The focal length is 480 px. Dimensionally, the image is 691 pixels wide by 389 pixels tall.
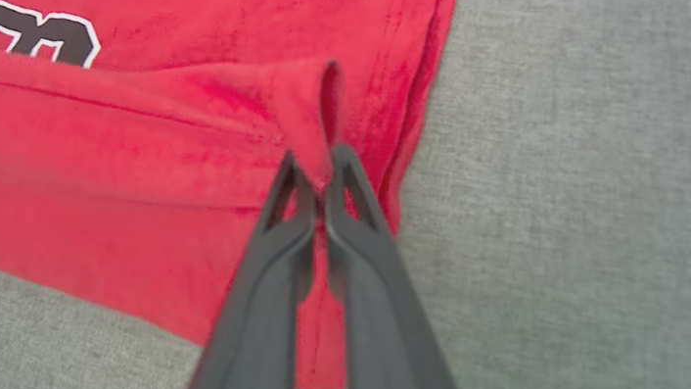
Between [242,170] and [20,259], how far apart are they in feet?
0.341

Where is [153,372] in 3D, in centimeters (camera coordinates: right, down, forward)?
(-6.4, 5.9, 16.2)

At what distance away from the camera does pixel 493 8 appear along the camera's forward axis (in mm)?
177

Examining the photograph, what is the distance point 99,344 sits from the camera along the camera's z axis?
167 millimetres

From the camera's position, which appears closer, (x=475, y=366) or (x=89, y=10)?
(x=475, y=366)

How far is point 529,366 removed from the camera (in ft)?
0.479

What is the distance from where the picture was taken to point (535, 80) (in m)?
0.166

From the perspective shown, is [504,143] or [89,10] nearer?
[504,143]

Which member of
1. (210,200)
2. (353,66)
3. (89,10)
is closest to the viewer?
(210,200)

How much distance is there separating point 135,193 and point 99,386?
68 mm

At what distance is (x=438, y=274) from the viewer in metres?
0.155

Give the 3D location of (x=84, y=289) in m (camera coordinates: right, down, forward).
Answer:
(-0.094, 0.034, 0.170)

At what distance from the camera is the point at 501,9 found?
6.92 inches

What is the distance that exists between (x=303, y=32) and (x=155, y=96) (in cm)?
6.9

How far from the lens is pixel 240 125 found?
13.6 centimetres

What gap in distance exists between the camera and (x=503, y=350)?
0.148 meters

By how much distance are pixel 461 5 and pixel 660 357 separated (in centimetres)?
13.0

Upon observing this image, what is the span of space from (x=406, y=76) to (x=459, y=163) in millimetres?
35

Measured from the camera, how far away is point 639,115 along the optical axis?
0.521ft

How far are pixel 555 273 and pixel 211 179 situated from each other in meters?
0.107

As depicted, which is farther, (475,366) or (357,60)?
(357,60)

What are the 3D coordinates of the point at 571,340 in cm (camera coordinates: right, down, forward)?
(6.4, 4.1, 14.6)

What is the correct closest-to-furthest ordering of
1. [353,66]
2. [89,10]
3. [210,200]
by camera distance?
[210,200] < [353,66] < [89,10]
